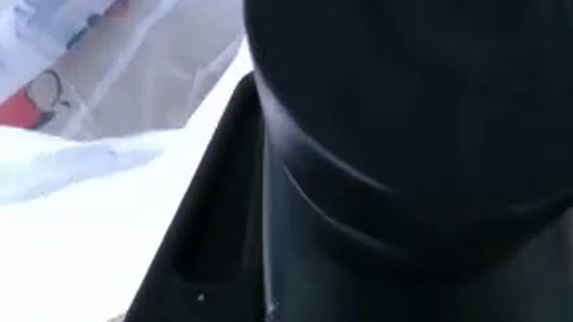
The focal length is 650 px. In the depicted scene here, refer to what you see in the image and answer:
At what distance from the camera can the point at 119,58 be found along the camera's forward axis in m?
0.362

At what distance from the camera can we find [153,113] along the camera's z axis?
0.347 meters

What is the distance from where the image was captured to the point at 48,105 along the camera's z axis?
0.369 m

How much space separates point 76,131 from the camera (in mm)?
358

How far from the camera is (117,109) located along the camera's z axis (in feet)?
1.161
